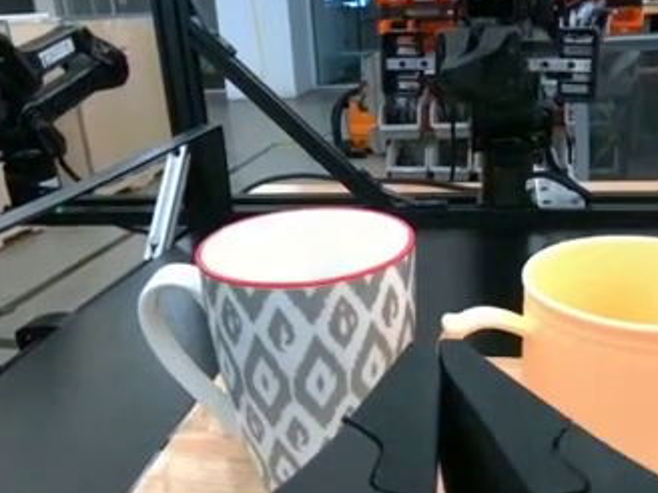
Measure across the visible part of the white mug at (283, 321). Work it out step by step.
True size ≈ 11.6 cm
Edge pixels: (195, 399), (401, 220)
Size in the image = sqrt((401 - 195)^2 + (399 - 220)^2) = 273 px
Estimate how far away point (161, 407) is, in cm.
40.9
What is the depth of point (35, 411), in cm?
41.2
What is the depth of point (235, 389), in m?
0.245
